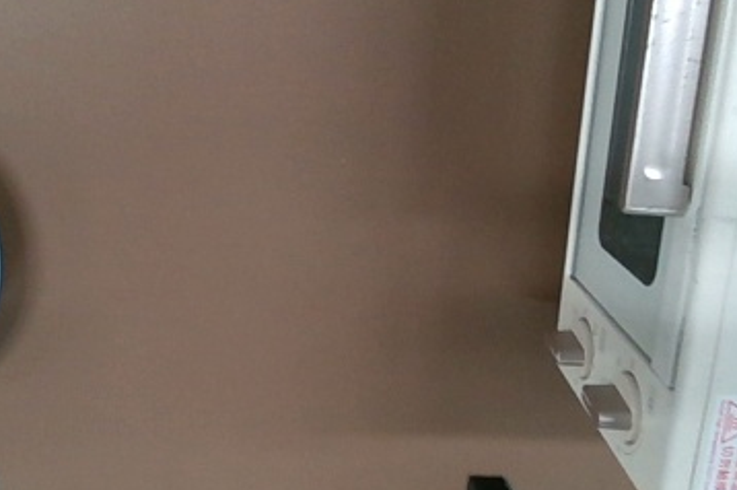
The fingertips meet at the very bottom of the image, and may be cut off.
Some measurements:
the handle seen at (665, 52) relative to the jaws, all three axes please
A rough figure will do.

7 inches to the right / 4 inches up / 8 inches forward

